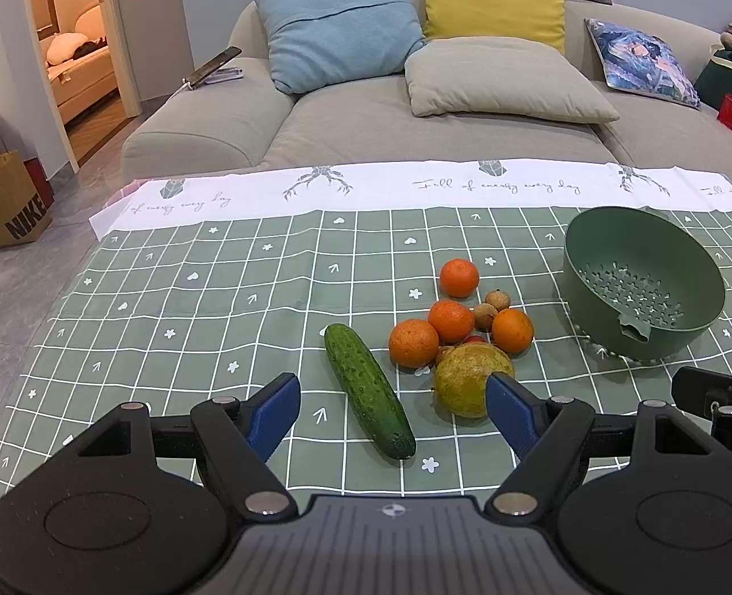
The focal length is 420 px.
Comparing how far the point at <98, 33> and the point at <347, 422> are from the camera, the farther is the point at <98, 33>.
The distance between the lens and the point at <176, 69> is 2216 millimetres.
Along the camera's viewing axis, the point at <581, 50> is 1030 millimetres out.
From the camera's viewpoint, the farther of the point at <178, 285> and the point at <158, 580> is the point at <178, 285>.
